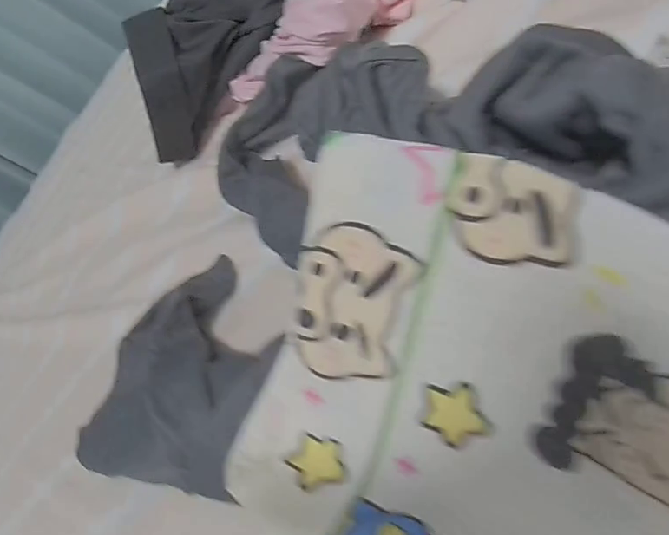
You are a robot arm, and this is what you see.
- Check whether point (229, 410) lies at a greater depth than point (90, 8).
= nope
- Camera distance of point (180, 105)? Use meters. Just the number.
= 0.35
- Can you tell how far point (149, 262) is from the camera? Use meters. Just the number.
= 0.35
